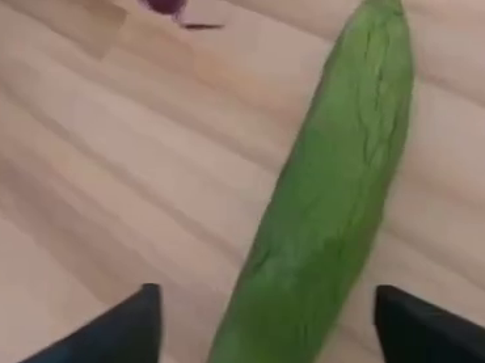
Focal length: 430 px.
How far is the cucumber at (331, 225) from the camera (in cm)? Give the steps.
Real span ≈ 3.3 cm
Endpoints: (272, 201), (371, 242)
Apparent span = √((371 - 272)² + (242 - 201)²) = 107 px
Distance from the camera = focal length · real span / apparent span = 430 · 3.3 / 107 = 13.3 cm
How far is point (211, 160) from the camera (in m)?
0.18
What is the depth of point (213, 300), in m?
0.18
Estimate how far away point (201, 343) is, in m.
0.18
